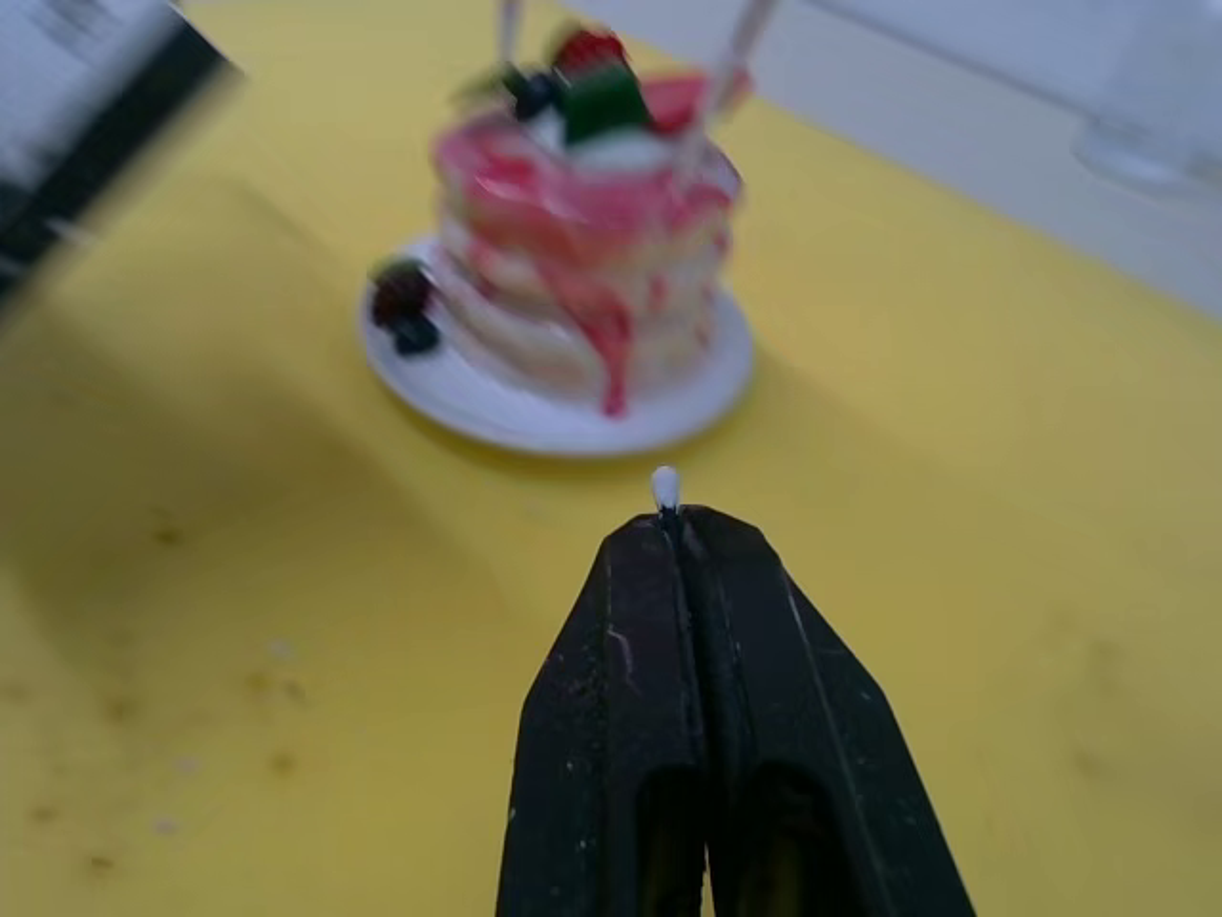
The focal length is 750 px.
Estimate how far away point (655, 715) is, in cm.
6.1
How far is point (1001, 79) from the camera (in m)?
0.530
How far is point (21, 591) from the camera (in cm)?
16.3
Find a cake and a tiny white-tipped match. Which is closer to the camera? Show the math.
Cake: pixel (575, 266), depth ≈ 18.3 cm
Tiny white-tipped match: pixel (663, 478), depth ≈ 11.8 cm
Comparison: 11.8 < 18.3
Closer: tiny white-tipped match
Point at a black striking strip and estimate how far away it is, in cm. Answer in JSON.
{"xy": [184, 65], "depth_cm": 10.1}
